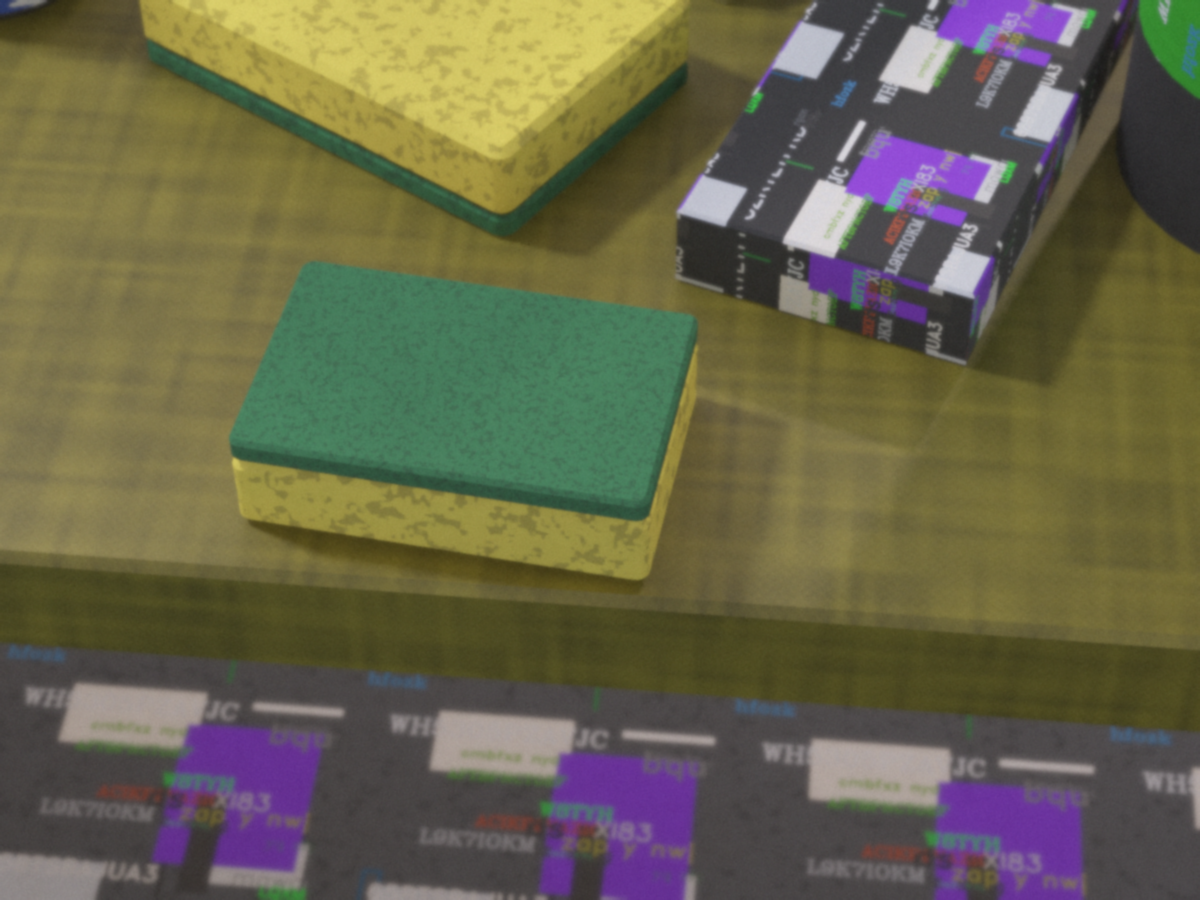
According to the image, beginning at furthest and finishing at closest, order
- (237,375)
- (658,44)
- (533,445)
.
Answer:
(658,44) > (237,375) > (533,445)

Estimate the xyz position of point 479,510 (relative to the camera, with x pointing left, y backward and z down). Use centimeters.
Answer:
(2.4, -52.0, 1.2)

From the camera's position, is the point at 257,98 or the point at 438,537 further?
the point at 257,98

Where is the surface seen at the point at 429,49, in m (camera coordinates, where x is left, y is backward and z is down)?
(0.039, -0.605, -0.092)

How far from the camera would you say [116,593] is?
538 millimetres

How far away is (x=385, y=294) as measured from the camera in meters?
0.550

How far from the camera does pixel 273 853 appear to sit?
4.425 feet

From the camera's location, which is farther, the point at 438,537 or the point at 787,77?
the point at 787,77

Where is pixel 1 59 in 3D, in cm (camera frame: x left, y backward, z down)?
(14.7, -64.5, -9.6)

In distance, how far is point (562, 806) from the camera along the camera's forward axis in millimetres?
1368

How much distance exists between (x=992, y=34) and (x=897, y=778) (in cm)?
81.3

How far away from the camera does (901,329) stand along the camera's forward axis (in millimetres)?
569

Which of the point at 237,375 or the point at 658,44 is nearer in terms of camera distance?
the point at 237,375

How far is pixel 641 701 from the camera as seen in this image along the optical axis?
1415 mm

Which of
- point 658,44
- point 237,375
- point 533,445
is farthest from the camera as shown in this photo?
point 658,44

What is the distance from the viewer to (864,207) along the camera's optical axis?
573 mm

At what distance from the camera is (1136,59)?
59.3cm

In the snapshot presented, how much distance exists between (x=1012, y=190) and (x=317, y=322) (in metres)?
0.155

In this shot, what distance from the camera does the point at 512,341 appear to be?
0.540m

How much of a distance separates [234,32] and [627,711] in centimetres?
83.8

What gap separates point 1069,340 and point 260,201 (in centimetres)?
18.7

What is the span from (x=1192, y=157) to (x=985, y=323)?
0.193ft

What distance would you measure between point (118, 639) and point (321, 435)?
0.067 metres
